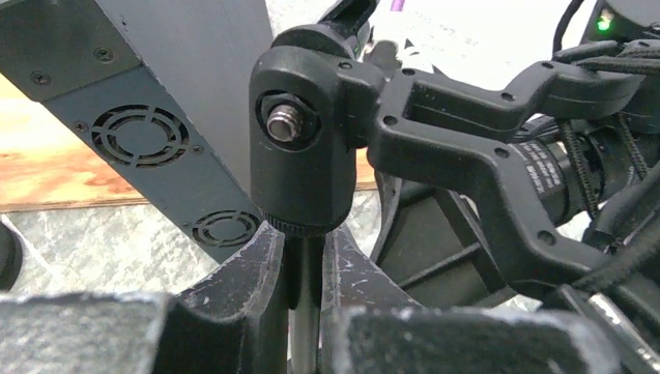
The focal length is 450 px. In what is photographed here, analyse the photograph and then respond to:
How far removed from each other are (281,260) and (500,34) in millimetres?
670

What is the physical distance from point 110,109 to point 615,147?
22.0 centimetres

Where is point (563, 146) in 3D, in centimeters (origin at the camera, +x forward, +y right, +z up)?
(21.5, 11.3, 2.0)

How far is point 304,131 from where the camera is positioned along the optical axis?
0.086 metres

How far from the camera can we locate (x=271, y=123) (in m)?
0.084

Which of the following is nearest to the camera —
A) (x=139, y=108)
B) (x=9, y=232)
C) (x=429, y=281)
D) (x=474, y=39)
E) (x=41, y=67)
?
(x=41, y=67)

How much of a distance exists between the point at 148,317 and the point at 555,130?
22.7cm

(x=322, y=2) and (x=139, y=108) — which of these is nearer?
(x=139, y=108)

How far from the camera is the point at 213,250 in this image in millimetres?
258

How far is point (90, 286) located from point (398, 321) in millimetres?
394

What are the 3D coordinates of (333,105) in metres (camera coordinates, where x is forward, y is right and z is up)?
(0.084, 0.001, 0.015)

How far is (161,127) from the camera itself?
17.9 centimetres

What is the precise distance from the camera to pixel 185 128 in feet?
0.600

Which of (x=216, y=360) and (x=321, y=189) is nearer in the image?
(x=216, y=360)

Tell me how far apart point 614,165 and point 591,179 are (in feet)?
0.045

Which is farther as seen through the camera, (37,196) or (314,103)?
(37,196)

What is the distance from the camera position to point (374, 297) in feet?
0.263

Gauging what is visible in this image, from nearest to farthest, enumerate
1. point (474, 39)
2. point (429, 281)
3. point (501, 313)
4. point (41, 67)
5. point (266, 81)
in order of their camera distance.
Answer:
1. point (501, 313)
2. point (266, 81)
3. point (41, 67)
4. point (429, 281)
5. point (474, 39)

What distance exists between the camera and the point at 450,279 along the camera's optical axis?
7.74 inches

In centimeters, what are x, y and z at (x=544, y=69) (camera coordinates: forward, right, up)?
(14.8, 7.2, 3.9)

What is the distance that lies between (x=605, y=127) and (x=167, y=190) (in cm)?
20.6

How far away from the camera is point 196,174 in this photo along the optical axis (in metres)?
0.206

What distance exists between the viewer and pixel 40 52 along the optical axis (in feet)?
0.463
